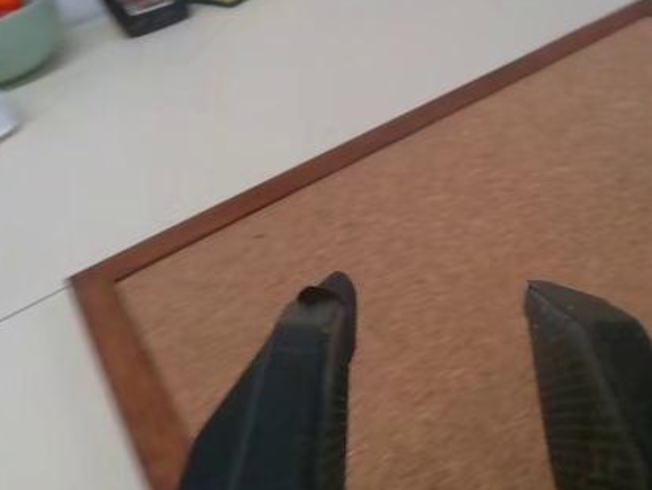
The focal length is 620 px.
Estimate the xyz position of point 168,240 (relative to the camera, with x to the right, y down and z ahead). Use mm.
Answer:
(-78, -2, 312)

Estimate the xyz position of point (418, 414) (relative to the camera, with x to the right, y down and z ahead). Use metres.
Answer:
(0.031, 0.057, 0.200)

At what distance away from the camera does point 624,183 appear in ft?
0.861

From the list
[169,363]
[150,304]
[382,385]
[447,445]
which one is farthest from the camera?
[150,304]

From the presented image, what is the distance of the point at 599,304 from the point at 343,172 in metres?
0.245

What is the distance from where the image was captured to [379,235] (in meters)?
0.275

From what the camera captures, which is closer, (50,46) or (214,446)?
(214,446)

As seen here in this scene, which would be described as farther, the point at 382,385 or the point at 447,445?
the point at 382,385

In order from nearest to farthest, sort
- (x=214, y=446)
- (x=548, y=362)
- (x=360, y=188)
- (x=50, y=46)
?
(x=214, y=446), (x=548, y=362), (x=360, y=188), (x=50, y=46)

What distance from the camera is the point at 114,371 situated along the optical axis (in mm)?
252

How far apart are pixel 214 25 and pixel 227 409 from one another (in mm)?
533

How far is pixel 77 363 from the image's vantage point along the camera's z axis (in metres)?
0.266

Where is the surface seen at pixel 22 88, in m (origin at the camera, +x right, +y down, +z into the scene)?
(-0.250, -0.129, 0.528)

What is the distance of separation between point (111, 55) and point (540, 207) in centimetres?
42.4

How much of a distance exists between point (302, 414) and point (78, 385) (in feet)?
0.708

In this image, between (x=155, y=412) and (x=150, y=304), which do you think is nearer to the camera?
(x=155, y=412)

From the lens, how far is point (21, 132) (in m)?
0.465

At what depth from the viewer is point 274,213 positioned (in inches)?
12.16

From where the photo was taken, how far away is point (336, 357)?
0.258 feet

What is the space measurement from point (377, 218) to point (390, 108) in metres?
0.114

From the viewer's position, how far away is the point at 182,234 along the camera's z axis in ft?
1.027

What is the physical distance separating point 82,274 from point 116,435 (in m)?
0.103

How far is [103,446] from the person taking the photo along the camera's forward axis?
22.9cm
